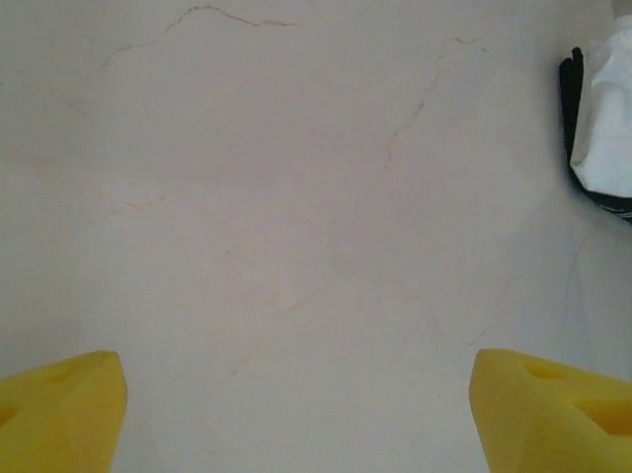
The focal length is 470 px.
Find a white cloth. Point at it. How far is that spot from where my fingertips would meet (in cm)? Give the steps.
Where the fingertips would meet: pixel (298, 374), depth ≈ 9.4 cm
White cloth: pixel (624, 130), depth ≈ 44.9 cm
Ahead = object depth − fingertip depth = 44.9 − 9.4 = 35.5 cm
Right of the fingertips ≈ 31.9 cm
Down from the fingertips ≈ -10.1 cm
Total distance = √(ahead² + right² + down²) = √(35.5² + 31.9² + (-10.1)²) = 48.8 cm
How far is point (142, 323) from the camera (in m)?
0.199
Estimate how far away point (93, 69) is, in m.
0.206
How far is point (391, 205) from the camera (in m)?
0.312
